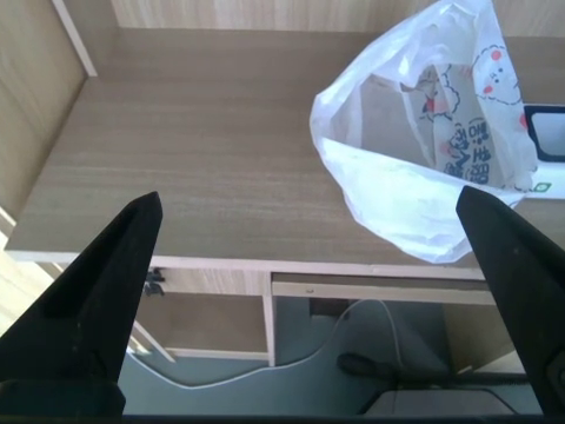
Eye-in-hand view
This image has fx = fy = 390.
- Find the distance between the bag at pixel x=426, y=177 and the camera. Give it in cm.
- ~39.3cm
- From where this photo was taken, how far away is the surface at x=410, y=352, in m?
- ~1.076m
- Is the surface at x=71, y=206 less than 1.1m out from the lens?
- yes
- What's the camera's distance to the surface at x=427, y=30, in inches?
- ~20.7in
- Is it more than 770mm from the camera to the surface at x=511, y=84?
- no
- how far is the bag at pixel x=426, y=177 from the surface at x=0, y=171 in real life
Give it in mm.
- ~502mm
